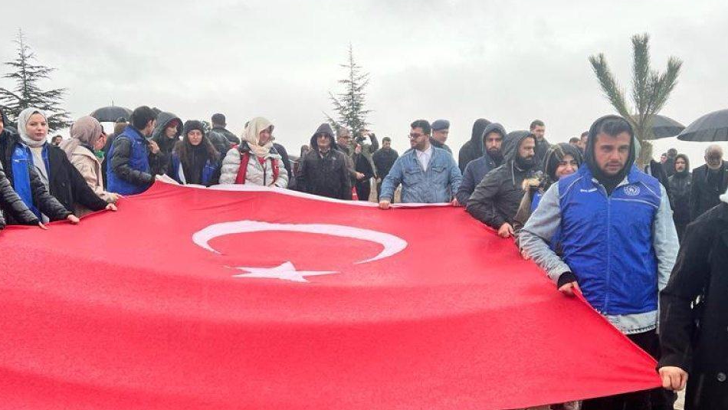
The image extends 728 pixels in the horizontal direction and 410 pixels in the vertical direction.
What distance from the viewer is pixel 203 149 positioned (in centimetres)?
712

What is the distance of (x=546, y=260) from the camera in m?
3.47

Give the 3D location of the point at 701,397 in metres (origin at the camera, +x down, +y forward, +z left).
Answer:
(0.79, 2.62, -1.39)

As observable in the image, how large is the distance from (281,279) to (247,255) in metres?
0.72

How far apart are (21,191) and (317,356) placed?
118 inches

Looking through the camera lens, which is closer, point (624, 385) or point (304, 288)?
point (624, 385)

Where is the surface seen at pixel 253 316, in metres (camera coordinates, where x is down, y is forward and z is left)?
(0.55, 3.14, 0.55)

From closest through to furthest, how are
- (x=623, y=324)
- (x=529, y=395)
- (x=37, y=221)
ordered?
(x=529, y=395) < (x=623, y=324) < (x=37, y=221)

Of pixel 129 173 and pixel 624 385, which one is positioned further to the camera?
pixel 129 173

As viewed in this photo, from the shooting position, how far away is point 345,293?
340 centimetres

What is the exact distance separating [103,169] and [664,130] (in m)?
15.3

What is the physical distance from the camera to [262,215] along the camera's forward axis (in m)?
5.28

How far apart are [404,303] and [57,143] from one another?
4640 mm

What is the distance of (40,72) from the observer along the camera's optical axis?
33.4 m

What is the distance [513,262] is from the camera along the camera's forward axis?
3846 millimetres

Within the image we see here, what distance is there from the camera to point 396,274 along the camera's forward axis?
379cm

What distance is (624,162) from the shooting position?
3439mm

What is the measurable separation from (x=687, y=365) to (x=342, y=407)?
1.43 meters

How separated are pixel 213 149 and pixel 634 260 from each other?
502 cm

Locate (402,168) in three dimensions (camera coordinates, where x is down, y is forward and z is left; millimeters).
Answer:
(-387, 6787, -410)

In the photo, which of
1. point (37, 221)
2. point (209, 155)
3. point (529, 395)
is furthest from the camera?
point (209, 155)

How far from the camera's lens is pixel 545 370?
2805mm

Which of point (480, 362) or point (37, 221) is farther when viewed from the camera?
point (37, 221)
